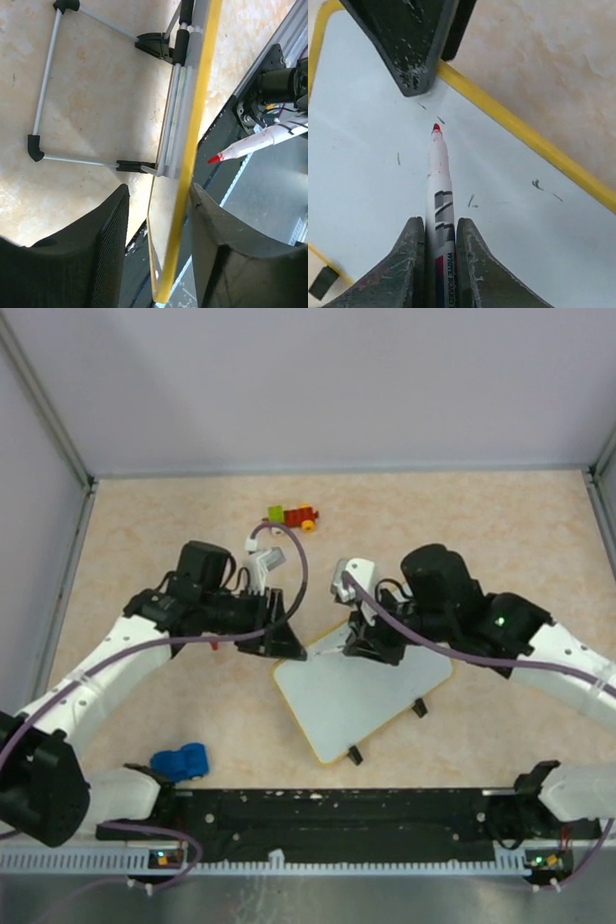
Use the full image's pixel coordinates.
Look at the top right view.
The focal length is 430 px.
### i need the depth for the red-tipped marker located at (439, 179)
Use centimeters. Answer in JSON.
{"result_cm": 15}

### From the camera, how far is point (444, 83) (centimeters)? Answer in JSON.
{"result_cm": 19}

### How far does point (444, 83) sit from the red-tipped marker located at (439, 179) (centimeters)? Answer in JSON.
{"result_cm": 5}

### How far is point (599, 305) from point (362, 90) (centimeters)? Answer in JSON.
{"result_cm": 16}

